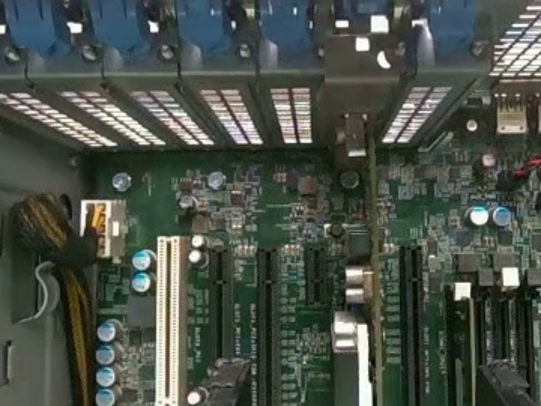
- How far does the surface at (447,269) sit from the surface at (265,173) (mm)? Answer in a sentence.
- The vector from the surface at (265,173) to the surface at (447,269) has a length of 91 mm.
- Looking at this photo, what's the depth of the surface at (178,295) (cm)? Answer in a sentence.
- From the lens, the surface at (178,295) is about 24.9 cm away.
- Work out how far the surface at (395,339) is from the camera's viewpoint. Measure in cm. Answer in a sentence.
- From the lens, the surface at (395,339) is about 25.1 cm away.
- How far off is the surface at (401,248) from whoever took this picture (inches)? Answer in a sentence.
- Looking through the camera, the surface at (401,248) is about 9.9 in away.
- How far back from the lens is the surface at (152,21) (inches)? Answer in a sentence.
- Seen from the camera, the surface at (152,21) lies at a depth of 6.2 in.
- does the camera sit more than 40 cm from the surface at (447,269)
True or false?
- false
